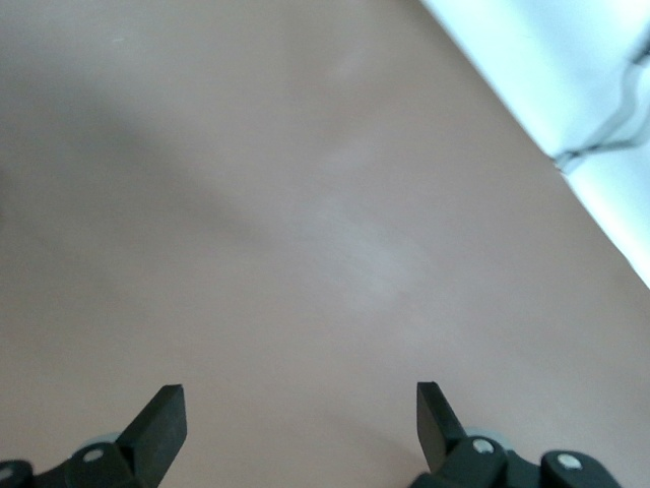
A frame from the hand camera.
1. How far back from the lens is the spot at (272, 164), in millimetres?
477
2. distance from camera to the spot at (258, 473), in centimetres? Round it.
54
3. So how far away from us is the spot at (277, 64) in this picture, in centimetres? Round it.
46
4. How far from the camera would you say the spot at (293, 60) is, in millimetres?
462
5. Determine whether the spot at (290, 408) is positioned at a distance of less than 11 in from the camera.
no
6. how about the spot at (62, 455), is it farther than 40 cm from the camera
yes
